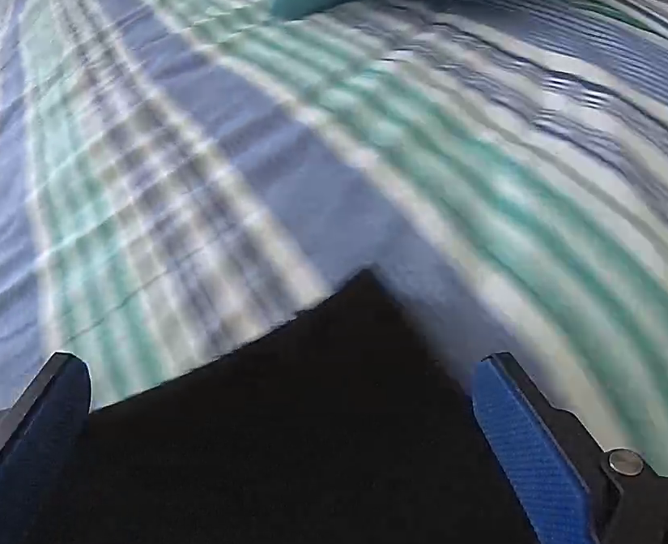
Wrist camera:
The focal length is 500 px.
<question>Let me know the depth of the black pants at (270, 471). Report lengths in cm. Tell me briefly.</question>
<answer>The distance between the lens and the black pants at (270, 471) is 18.3 cm.</answer>
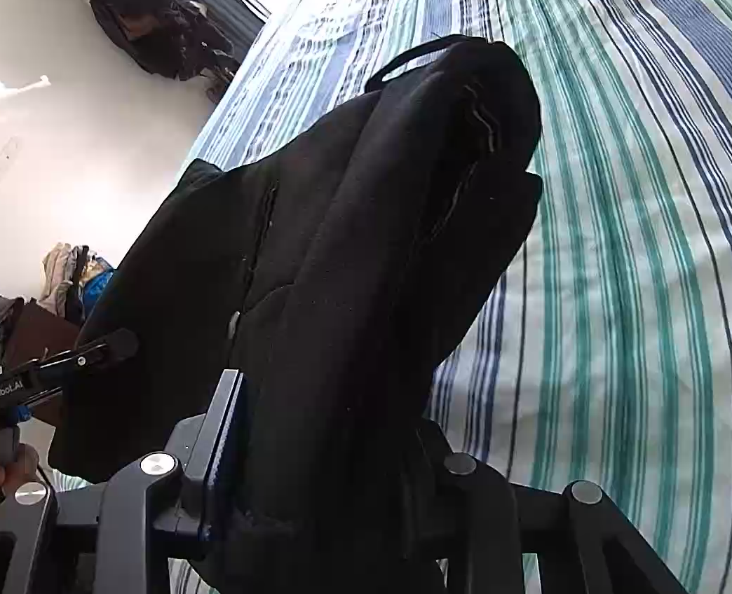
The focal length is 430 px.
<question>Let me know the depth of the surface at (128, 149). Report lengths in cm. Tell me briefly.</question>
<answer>The distance between the lens and the surface at (128, 149) is 198.4 cm.</answer>
